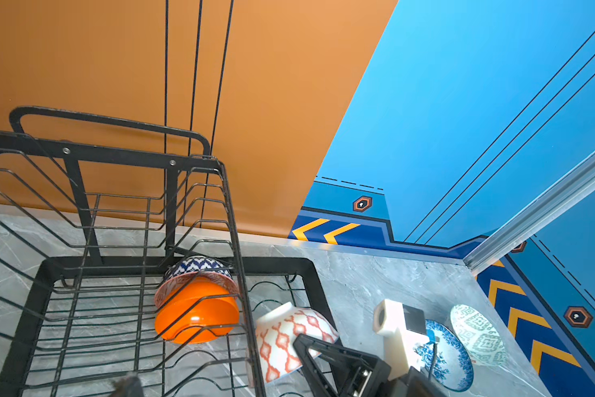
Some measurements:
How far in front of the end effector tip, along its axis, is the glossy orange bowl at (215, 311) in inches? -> 9.1 inches.
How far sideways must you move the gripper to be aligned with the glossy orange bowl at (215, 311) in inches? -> Left: 3.2 inches.
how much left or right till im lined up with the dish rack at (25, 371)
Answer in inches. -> Left: 11.5 inches.
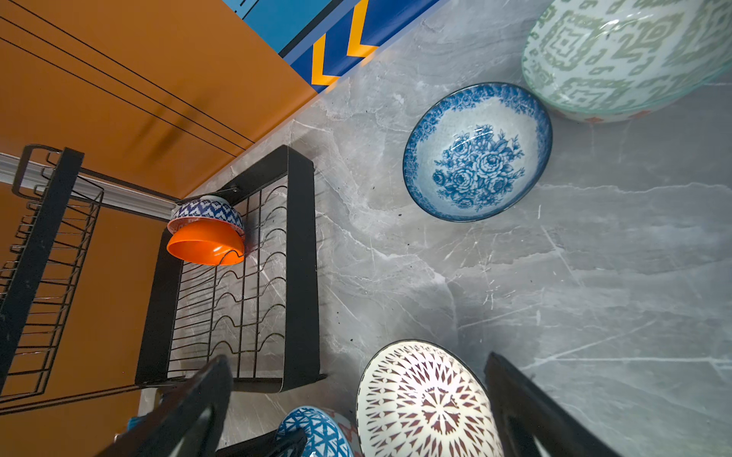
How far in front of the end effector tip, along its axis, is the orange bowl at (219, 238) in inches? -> 11.4 inches.
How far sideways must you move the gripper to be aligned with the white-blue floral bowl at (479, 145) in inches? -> Right: 4.9 inches.
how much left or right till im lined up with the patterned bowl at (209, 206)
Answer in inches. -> Left: 9.0 inches.
